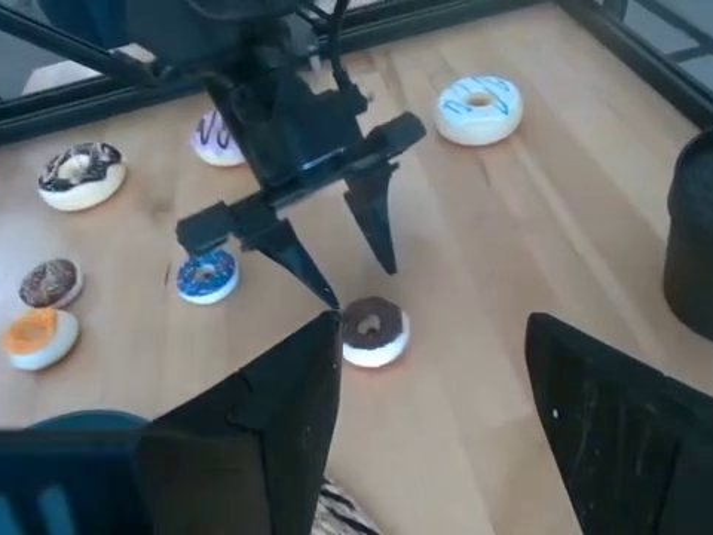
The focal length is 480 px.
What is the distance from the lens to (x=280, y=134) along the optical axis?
0.927ft

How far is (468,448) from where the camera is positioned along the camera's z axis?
0.920 ft

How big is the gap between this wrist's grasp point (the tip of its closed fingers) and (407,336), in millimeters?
222

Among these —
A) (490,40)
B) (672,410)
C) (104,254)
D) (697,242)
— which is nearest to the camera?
(672,410)

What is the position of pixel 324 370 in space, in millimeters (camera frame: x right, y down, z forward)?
(-6, 19, 90)

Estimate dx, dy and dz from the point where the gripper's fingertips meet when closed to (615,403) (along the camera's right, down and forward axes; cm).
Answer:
(2.1, 0.2, -3.9)

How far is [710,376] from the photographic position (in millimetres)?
275

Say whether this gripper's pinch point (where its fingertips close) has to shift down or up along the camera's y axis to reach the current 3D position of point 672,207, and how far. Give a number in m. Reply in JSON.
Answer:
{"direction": "up", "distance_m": 0.053}

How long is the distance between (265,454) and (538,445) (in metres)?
0.254

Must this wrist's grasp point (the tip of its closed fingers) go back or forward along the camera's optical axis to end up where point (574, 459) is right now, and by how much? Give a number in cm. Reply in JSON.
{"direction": "back", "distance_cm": 2.5}

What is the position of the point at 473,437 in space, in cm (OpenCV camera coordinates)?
(7.0, 10.2, 28.4)

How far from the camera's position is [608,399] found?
0.071 metres

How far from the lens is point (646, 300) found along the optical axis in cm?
31.5

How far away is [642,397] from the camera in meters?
0.065

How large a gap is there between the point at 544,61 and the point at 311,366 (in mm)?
545

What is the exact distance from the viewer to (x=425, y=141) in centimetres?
46.7

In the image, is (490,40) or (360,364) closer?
(360,364)

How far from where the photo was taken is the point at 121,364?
37.3cm

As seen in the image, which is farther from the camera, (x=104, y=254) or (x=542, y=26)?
(x=542, y=26)

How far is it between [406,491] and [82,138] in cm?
56.1

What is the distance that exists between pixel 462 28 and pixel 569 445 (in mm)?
617

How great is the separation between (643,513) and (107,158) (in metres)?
0.556

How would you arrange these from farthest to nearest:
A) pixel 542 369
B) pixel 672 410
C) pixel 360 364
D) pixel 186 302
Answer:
pixel 186 302, pixel 360 364, pixel 542 369, pixel 672 410

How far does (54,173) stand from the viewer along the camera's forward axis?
0.508m

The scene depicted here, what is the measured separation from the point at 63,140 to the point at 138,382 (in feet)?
1.296

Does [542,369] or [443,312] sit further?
[443,312]

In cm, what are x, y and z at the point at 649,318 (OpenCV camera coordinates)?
(19.7, 3.4, 30.7)
